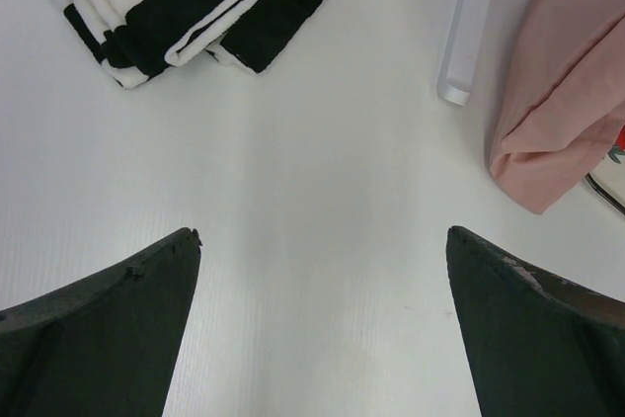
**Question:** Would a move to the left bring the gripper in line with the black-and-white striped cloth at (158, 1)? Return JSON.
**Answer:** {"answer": true}

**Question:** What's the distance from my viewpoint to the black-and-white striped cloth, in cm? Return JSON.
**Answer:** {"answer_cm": 35.5}

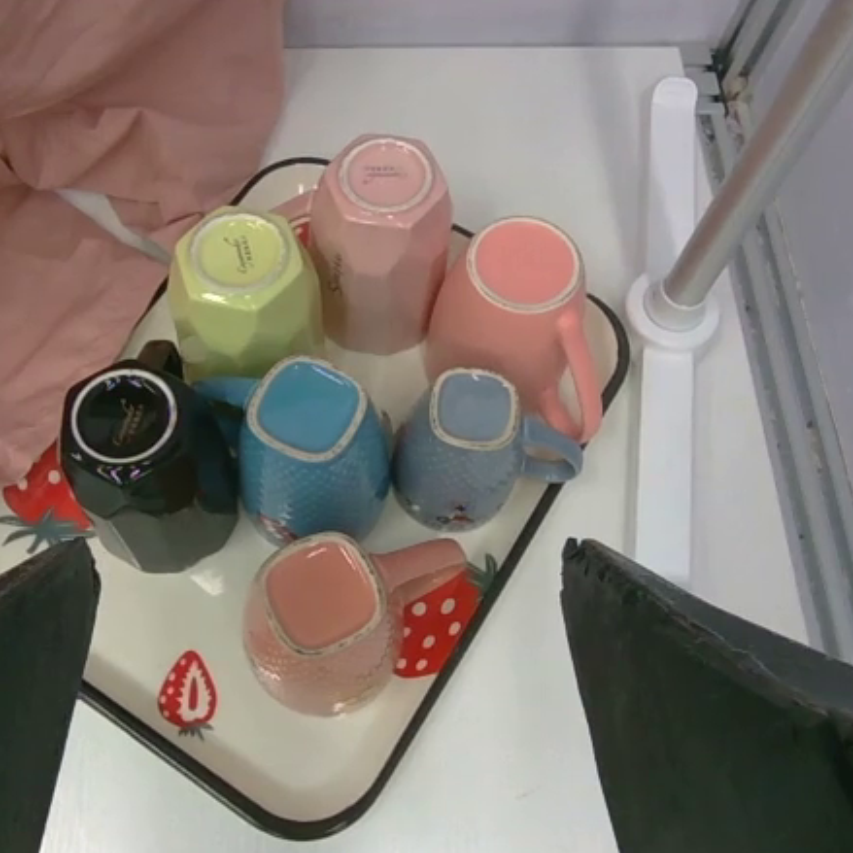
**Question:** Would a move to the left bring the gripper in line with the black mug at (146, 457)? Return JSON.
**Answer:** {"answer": true}

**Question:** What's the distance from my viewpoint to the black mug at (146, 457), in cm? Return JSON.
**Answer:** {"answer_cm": 36.4}

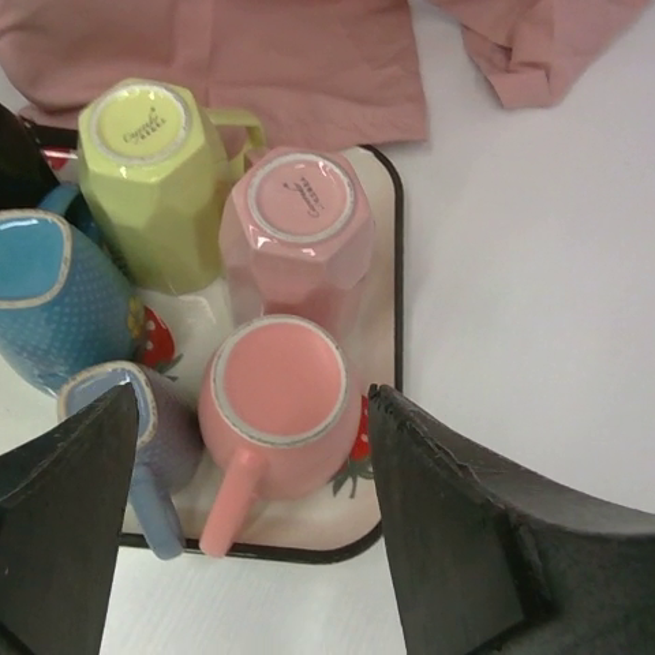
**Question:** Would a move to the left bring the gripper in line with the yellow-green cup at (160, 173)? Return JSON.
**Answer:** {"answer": true}

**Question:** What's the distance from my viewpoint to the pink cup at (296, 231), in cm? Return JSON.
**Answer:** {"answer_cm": 25.9}

